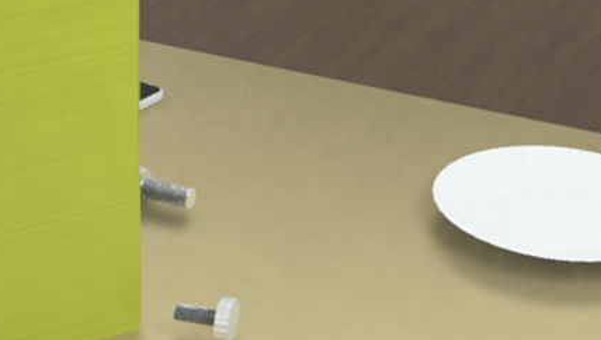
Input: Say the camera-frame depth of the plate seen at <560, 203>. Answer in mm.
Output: 1179
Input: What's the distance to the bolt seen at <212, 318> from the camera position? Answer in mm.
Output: 983
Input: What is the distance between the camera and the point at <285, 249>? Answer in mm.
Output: 1103
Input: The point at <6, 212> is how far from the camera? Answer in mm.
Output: 905
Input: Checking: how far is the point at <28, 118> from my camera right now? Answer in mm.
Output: 889
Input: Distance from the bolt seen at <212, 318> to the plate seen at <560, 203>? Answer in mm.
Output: 329
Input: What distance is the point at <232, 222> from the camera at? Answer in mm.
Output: 1136
